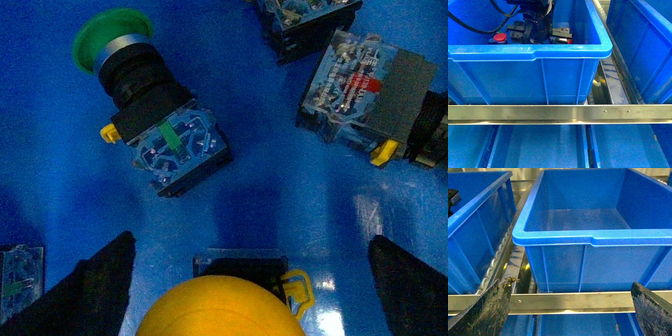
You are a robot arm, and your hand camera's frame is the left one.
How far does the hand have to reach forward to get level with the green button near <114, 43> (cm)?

Looks like 5.2 cm.

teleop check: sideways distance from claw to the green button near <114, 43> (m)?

It comes to 0.050 m to the left.

